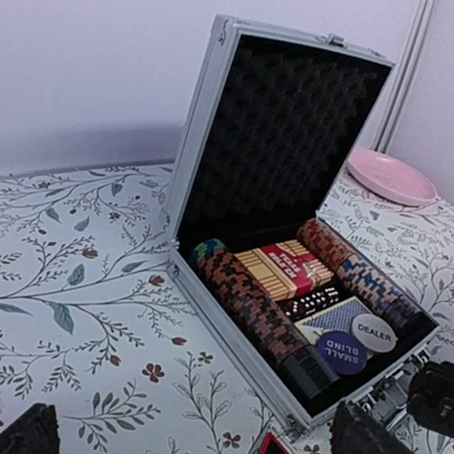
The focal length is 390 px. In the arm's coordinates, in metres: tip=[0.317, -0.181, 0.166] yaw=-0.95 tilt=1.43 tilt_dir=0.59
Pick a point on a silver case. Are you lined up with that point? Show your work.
Silver case: at (191, 148)
Where the gripper would land if it went straight down: below the picture
Offset right in the picture ≈ 0.002 m
Offset up in the picture ≈ 0.241 m
Picture right, in the arm's axes = (cos(yaw), sin(yaw)) = (cos(-0.95), sin(-0.95)) = (0.582, -0.813)
Picture up, in the arm's axes = (-sin(yaw), cos(yaw)) = (0.813, 0.582)
Move = offset right * picture right + offset up * picture up = 0.002 * (0.582, -0.813) + 0.241 * (0.813, 0.582) = (0.197, 0.139) m
Target = tip + move = (0.317, -0.181) + (0.197, 0.139) = (0.514, -0.042) m
Distance to move = sqrt(0.197^2 + 0.139^2) = 0.241 m
Lined up (within 0.02 m)? 0.241 >= 0.02, so no
